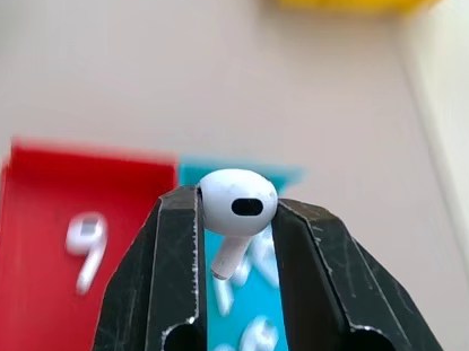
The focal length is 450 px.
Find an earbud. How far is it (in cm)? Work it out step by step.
Location: (87, 237)
Edges: (86, 213), (86, 291)
Span in pixels = 291 - 213 = 78 px
Actual span ≈ 3.5 cm
Depth = focal length × actual span / span in pixels = 450 × 3.5 / 78 = 20.2 cm
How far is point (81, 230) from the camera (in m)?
0.198
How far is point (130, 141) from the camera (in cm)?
23.1
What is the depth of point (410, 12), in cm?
36.9
